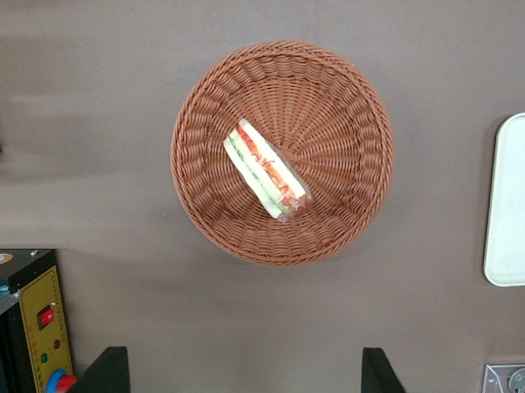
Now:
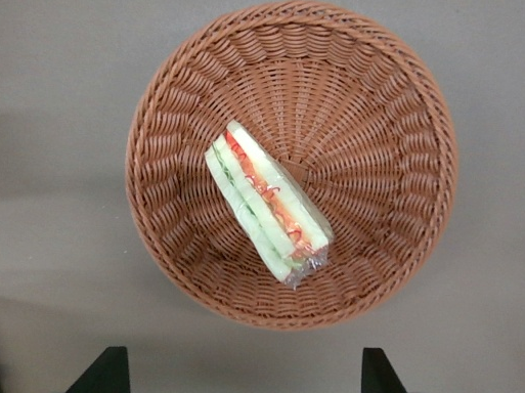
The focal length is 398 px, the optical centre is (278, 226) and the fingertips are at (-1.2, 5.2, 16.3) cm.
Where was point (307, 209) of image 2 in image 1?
[293, 174]
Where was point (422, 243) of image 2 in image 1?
[372, 202]
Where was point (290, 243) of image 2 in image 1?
[280, 194]
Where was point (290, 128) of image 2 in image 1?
[281, 124]
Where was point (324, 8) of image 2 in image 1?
[302, 45]
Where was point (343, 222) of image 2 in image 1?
[320, 190]
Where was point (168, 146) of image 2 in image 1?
[198, 137]
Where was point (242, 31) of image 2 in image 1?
[249, 60]
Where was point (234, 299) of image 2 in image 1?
[243, 244]
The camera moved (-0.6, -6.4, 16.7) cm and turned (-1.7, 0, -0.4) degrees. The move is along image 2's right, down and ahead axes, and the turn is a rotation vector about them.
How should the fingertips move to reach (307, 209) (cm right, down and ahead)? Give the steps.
Same point in image 1: (293, 174)
Lens distortion: small
Corrected for the turn = (293, 174) rotated by (1.7, 0, 0.4) degrees = (293, 162)
Parallax in y = 162 - 209 = -47 px
Pixels from centre = 162 - 226 = -64 px
Depth = (focal length * move down - pixels from centre * move ahead) / parallax = (398 * (-6.4) - (-64) * 16.7) / (-47) = (-2547.2 - (-1068.8)) / (-47) = -1478.4 / (-47) = 31.5 cm
Right of the camera = (x - centre x) * depth / focal length = (307 - 278) * 31.5 / 398 = 2.3 cm
Down from the camera = (y - centre y) * depth / focal length = (209 - 226) * 31.5 / 398 = -1.3 cm
From the fingertips = (right, down, depth) - fingertips = (2.3, -1.3, 31.5) - (-1.2, 5.2, 16.3) = (3.5, -6.5, 15.2) cm
Would the fingertips close on that exact spot? no
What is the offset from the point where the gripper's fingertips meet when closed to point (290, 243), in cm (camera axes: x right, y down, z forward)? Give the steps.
Same point in image 1: (280, 194)
Lens distortion: small
Corrected for the turn = (280, 194) rotated by (1.7, 0, 0.4) degrees = (280, 182)
Parallax in y = 182 - 243 = -61 px
Pixels from centre = 182 - 226 = -44 px
Depth = (focal length * move down - pixels from centre * move ahead) / parallax = (398 * (-6.4) - (-44) * 16.7) / (-61) = (-2547.2 - (-734.8)) / (-61) = -1812.4 / (-61) = 29.7 cm
Right of the camera = (x - centre x) * depth / focal length = (290 - 278) * 29.7 / 398 = 0.9 cm
Down from the camera = (y - centre y) * depth / focal length = (243 - 226) * 29.7 / 398 = 1.3 cm
From the fingertips = (right, down, depth) - fingertips = (0.9, 1.3, 29.7) - (-1.2, 5.2, 16.3) = (2.1, -3.9, 13.4) cm
Would the fingertips close on that exact spot? no
